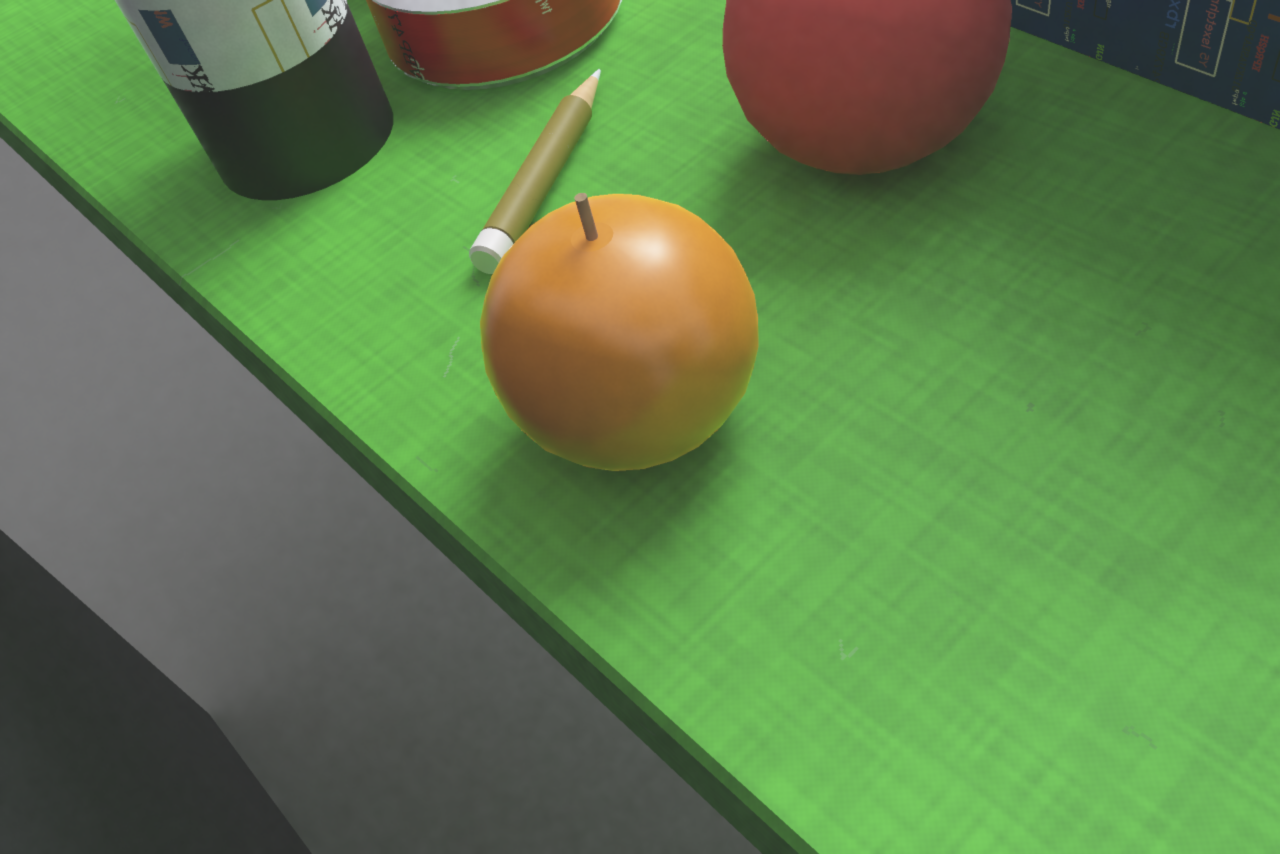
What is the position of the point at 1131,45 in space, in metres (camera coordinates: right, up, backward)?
(0.134, 0.104, -0.301)

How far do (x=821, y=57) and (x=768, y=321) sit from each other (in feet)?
0.207

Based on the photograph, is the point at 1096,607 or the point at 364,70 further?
the point at 364,70

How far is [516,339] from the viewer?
0.718ft

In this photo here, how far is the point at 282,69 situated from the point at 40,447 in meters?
1.518

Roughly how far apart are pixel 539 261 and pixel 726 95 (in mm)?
143

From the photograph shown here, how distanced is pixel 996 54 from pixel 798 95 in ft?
0.162

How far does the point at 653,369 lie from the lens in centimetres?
21.3

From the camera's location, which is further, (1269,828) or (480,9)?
(480,9)

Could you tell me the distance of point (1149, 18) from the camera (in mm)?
292

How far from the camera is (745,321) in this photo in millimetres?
226

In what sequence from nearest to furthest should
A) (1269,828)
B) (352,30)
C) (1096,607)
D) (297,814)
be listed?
(1269,828)
(1096,607)
(352,30)
(297,814)

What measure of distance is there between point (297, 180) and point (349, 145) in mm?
19

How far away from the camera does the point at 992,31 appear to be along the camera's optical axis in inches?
10.28

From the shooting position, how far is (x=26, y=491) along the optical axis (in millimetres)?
1560

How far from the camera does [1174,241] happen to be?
0.869 ft

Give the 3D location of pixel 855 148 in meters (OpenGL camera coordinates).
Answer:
(0.053, 0.069, -0.271)

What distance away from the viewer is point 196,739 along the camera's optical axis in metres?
1.047

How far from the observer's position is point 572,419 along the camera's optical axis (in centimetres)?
21.9

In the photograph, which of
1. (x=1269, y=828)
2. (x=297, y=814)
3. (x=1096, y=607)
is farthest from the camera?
(x=297, y=814)

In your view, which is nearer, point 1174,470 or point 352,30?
point 1174,470

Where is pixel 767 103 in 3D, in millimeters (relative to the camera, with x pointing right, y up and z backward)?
(32, 80, -273)

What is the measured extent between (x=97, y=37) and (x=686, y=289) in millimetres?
344
